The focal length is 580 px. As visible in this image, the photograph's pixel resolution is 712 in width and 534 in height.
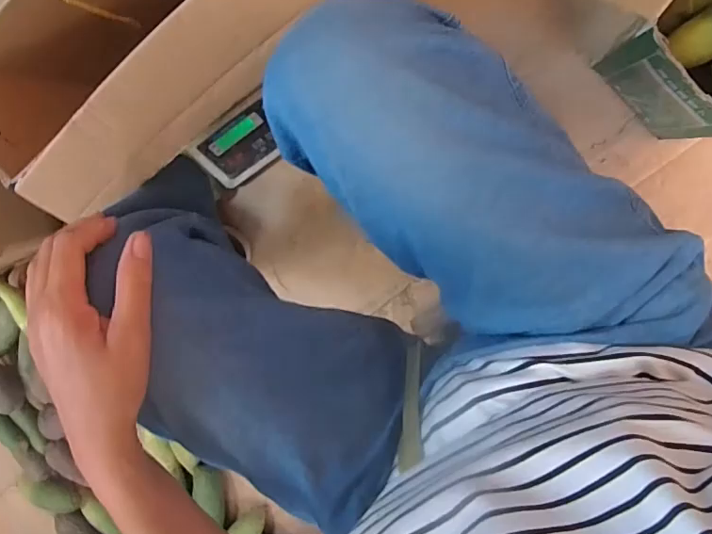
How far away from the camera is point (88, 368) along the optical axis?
0.28 m

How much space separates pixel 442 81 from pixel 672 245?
0.21m

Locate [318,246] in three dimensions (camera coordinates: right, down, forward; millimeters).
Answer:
(-50, -27, 777)

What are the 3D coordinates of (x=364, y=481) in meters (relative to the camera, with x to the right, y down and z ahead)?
(0.002, 0.154, 0.399)

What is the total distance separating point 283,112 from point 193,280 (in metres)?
0.11

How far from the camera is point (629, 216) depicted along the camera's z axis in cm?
37.4

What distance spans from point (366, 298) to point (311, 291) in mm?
79

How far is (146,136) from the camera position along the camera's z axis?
43.6cm

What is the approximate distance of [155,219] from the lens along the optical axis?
35.3 centimetres

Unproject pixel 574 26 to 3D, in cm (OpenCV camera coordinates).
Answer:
(27.3, -31.0, 66.1)

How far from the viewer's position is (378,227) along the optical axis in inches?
14.37

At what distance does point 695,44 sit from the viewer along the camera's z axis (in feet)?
1.62

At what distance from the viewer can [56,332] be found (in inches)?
11.10

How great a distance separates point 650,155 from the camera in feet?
2.18

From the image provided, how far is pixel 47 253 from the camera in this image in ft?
0.99
